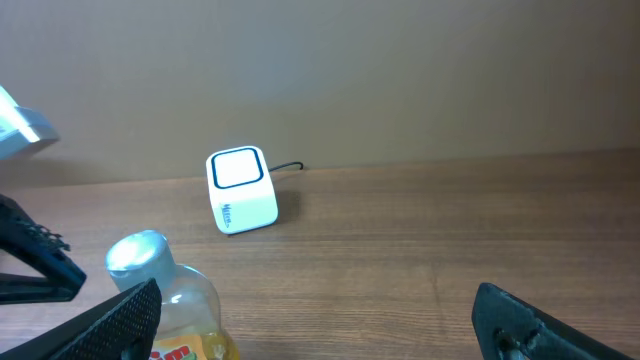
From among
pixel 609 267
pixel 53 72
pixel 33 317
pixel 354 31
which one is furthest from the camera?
pixel 53 72

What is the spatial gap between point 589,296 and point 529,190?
0.212 m

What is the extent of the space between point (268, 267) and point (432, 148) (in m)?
0.383

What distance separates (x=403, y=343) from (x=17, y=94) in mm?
820

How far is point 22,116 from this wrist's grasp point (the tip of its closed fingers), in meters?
0.211

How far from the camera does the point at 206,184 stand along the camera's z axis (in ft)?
2.097

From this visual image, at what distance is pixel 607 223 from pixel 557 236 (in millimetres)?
71

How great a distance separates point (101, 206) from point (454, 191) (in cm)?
62.9

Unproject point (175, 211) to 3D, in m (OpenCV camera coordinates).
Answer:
(-0.242, 0.055, 0.554)

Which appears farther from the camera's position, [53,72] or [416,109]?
[53,72]

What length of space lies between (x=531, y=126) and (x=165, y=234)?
0.638 meters

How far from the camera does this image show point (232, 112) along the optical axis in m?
0.612

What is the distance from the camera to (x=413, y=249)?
39.3 centimetres

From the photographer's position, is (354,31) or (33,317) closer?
(33,317)

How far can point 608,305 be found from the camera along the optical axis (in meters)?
0.293

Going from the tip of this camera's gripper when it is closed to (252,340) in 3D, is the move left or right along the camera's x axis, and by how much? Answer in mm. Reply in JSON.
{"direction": "left", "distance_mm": 60}

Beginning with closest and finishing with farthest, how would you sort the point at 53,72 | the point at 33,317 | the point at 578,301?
the point at 578,301 → the point at 33,317 → the point at 53,72

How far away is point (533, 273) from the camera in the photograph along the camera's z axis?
33.6 cm

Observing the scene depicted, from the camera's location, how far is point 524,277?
1.092 feet

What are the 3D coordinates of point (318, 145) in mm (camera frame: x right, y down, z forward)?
(3, -65, 625)

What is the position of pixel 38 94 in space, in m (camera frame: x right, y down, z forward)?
(-0.550, -0.167, 0.634)

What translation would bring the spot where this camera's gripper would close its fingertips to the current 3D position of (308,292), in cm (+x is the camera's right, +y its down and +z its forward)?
(-0.9, 8.7, 25.5)

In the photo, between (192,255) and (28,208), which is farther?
(28,208)

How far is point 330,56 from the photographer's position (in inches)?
21.56

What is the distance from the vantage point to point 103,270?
0.425 meters

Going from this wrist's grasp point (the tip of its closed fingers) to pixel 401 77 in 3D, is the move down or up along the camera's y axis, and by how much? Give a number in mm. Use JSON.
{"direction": "up", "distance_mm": 208}

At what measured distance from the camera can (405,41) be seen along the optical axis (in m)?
0.524
